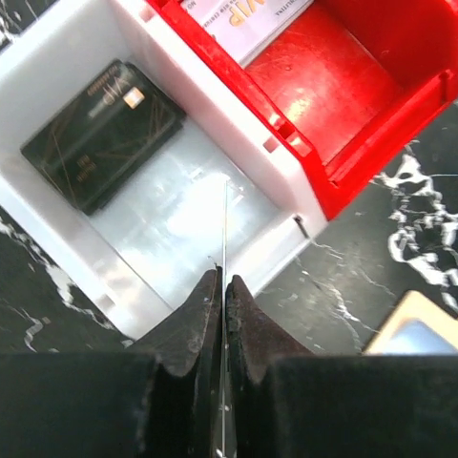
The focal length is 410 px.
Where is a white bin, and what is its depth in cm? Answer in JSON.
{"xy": [135, 253], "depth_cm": 27.5}
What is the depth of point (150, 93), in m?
0.262
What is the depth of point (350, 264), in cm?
28.3
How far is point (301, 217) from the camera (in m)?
0.233
